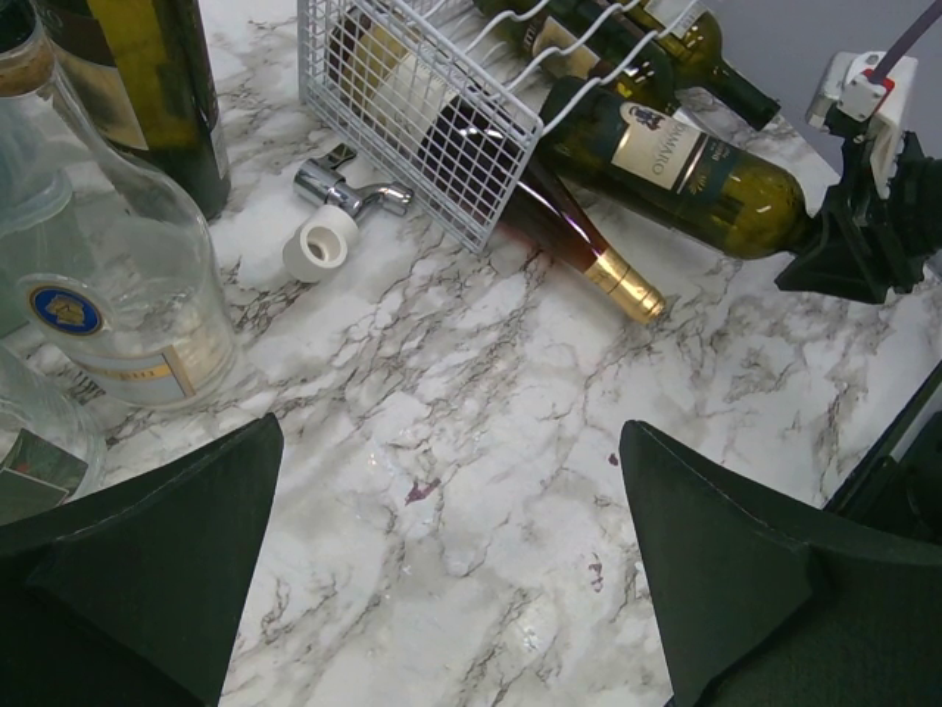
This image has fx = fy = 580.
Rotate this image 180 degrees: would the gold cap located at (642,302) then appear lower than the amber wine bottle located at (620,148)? no
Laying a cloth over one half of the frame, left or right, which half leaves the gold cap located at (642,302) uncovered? left
